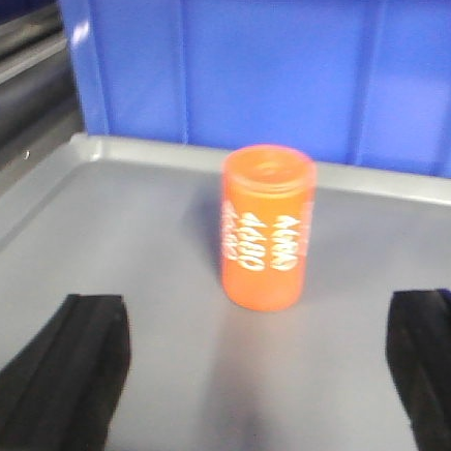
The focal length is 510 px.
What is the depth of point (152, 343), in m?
0.260
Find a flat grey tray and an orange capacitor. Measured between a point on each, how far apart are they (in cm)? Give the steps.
Flat grey tray: pixel (109, 212), depth ≈ 35.4 cm
Orange capacitor: pixel (268, 228), depth ≈ 24.9 cm
Offset in the image plane ≈ 10.7 cm
Depth offset = 35.4 - 24.9 = 10.5 cm
Total distance = √(offset in the image plane² + depth offset²) = √(10.7² + 10.5²) = 15.0 cm
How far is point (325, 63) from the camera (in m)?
0.366
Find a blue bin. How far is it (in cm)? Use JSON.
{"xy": [314, 57], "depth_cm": 36.5}
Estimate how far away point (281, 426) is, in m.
0.226
